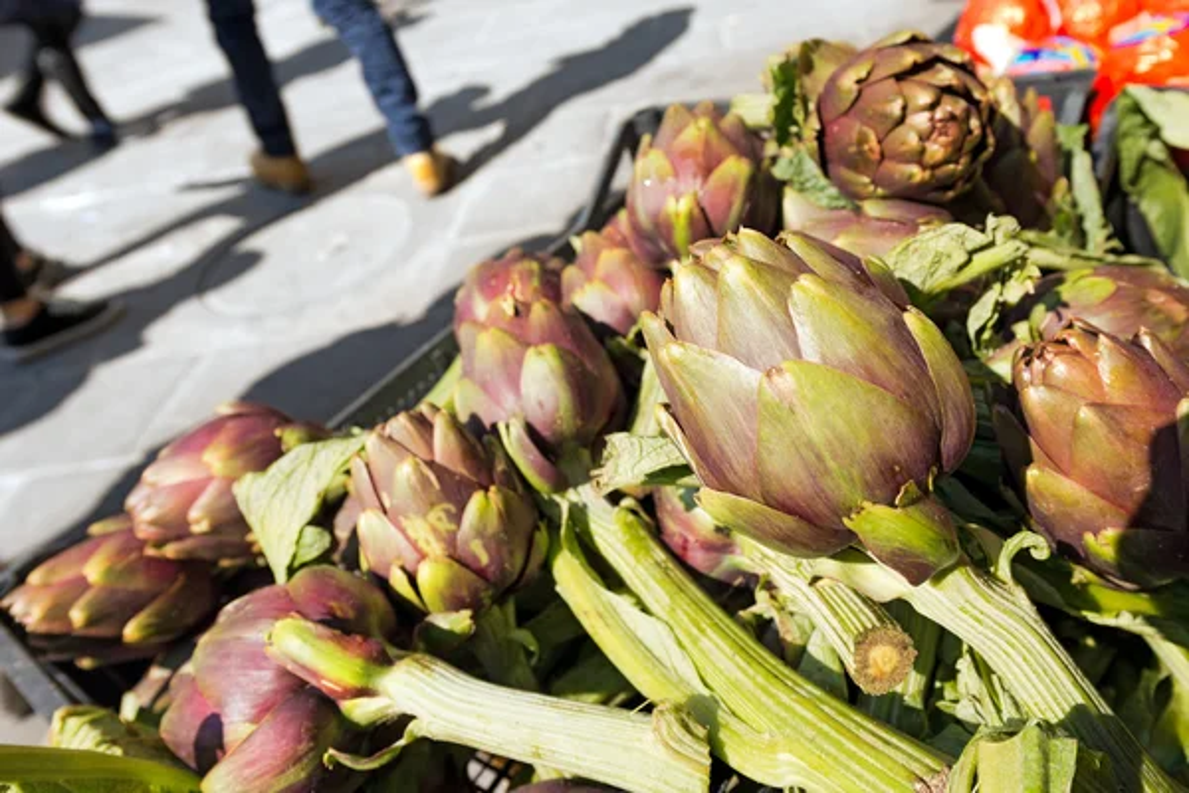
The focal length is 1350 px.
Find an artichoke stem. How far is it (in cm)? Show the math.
Position in the image: (853, 629)
Opposite edges: (773, 569), (904, 677)
Span in pixels = √((904 - 773)² + (677 - 569)²) = 170 px
True span ≈ 5.6 cm
Depth = focal length · true span / span in pixels = 1350 · 5.6 / 170 = 44.5 cm
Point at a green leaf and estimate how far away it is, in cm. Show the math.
Position in the image: (292, 500)
Opposite edges: (264, 556), (331, 439)
Span in pixels = √((331 - 264)² + (556 - 439)²) = 135 px
True span ≈ 5.4 cm
Depth = focal length · true span / span in pixels = 1350 · 5.4 / 135 = 54.0 cm
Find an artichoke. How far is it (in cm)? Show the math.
Position in the image: (813, 401)
Opposite edges: (690, 262), (952, 560)
Span in pixels = √((952 - 690)² + (560 - 262)²) = 397 px
True span ≈ 12.0 cm
Depth = focal length · true span / span in pixels = 1350 · 12.0 / 397 = 40.8 cm
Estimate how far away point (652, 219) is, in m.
0.597
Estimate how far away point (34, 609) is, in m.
0.562
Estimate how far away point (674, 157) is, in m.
0.598
